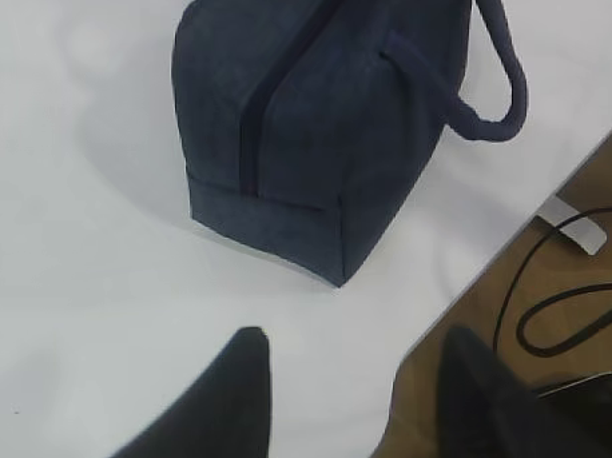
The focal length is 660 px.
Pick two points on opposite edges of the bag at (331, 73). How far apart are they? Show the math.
Physical size: about 20.6 cm
Opposite edges: (175, 110), (508, 32)
Size in pixels = sqrt((508 - 175)^2 + (110 - 32)^2) = 342 px
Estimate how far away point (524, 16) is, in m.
0.59
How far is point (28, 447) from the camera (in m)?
0.40
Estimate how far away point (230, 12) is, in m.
0.33
